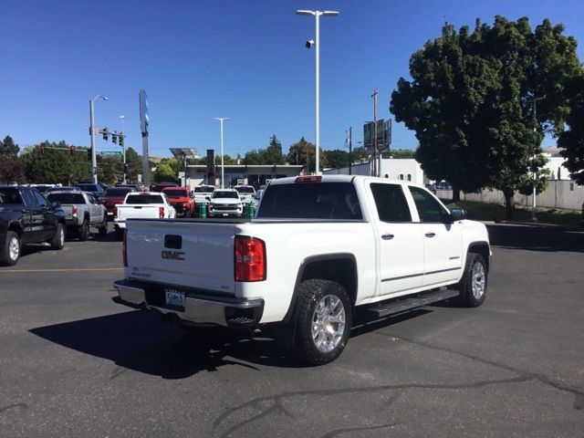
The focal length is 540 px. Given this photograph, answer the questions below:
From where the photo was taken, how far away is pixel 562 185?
33594 mm

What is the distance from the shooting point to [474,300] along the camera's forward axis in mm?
8164

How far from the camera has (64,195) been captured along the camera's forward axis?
19641mm

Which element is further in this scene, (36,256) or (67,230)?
(67,230)

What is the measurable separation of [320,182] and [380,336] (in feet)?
6.68

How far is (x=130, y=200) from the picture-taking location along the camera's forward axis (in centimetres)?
1936

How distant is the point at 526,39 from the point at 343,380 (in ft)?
104

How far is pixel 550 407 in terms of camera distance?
14.6 ft

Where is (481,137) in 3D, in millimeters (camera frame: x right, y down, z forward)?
(10573, -4560, 30141)

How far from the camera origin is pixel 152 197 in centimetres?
1953

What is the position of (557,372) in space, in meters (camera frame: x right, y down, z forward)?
(2.60, 1.51, 5.30)

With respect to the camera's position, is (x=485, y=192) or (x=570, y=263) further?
(x=485, y=192)

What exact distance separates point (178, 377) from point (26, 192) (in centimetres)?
1067

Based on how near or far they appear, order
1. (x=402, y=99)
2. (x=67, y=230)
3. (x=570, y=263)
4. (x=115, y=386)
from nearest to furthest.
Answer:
(x=115, y=386)
(x=570, y=263)
(x=67, y=230)
(x=402, y=99)

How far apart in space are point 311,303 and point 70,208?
48.2 feet

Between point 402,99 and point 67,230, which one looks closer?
point 67,230

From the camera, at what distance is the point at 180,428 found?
4059 millimetres

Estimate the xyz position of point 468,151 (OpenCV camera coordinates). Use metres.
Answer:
(10.15, -3.91, 31.02)

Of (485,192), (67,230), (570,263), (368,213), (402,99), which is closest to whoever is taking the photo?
(368,213)

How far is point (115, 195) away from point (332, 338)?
2115 cm

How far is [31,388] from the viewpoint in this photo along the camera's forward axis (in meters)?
4.84

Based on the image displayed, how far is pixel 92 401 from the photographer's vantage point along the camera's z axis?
4.55 metres

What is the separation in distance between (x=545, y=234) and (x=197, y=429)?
2072 cm
